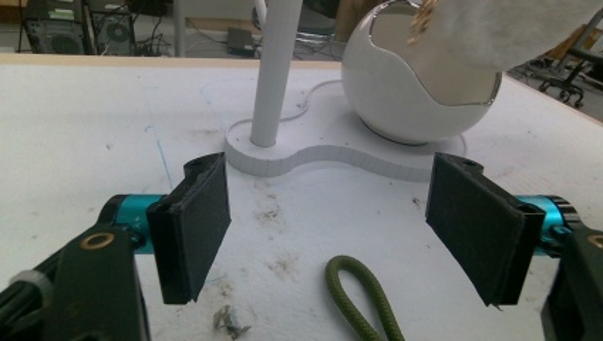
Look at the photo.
1. What depth would a depth sensor at the camera report for pixel column 177, row 91, in centimeters? Answer in JSON.
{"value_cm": 30.1}
2. depth of the white bowl at column 398, row 107
Measure in centimeters. Answer in JSON.
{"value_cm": 24.5}
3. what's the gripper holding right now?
Nothing, the jaws are open and empty.
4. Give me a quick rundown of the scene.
Two black gripper pads with teal parts are open over a scuffed white tabletop, with a looped green cord lying between them. Behind that is a wavy-edged white base with a pole and a rounded white container on it, and something white and fluffy hangs in at the top right. Computer equipment and cables are visible in the background past the table edge.
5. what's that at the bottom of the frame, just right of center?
It's a dark green cord or rope bent into a loop.
6. Tell me how much more distant pixel column 214, row 31 is than pixel column 191, row 310. Measure in centimeters. Answer in JSON.
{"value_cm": 224.5}
